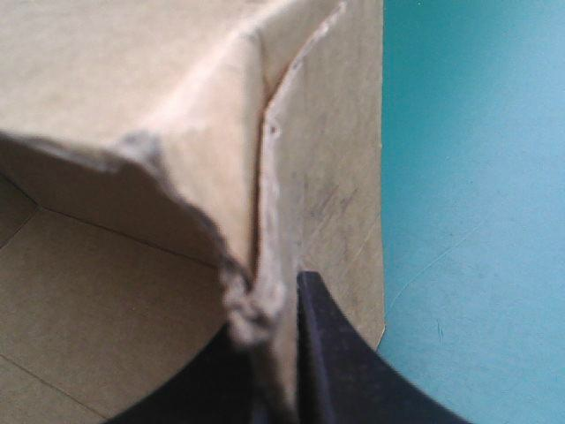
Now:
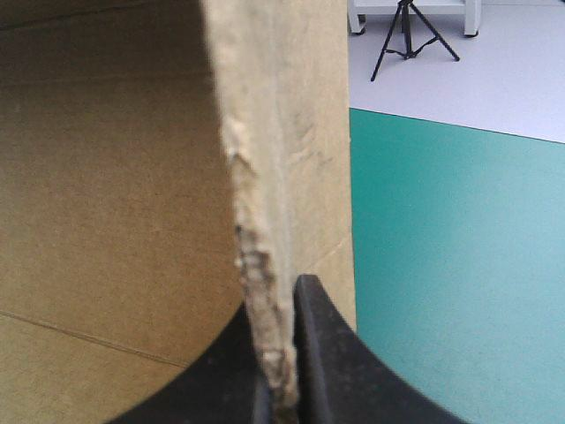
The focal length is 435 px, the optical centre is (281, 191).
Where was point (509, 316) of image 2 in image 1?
[540, 147]
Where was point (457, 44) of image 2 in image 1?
out of view
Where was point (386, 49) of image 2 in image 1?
out of view
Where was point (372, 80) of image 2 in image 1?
out of view
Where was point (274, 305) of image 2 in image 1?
moved
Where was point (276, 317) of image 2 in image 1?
moved
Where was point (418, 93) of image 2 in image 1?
out of view
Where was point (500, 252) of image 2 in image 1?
[534, 53]
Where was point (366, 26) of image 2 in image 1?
out of view
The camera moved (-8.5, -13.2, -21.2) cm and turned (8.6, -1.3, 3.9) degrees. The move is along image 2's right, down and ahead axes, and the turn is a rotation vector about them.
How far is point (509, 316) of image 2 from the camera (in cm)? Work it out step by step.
Match in image 1: (540, 147)
Lens distortion: small
Without the rotation = (540, 147) rotated by (-8.6, 1.3, -3.9) degrees = (550, 194)
Disparity in y = 194 − 316 = -122 px
Pixels from centre = 194 − 191 = 3 px
Depth = (focal length × move down − pixels from centre × move ahead) ÷ disparity = (435 × (-13.2) − 3 × (-21.2)) ÷ (-122) = (-5742 − (-63.6)) ÷ (-122) = -5678.4 ÷ (-122) = 46.5 cm
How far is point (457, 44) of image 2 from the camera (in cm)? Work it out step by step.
Match in image 1: out of view, so can't triangulate
Depth by eye ≈ 220.4 cm
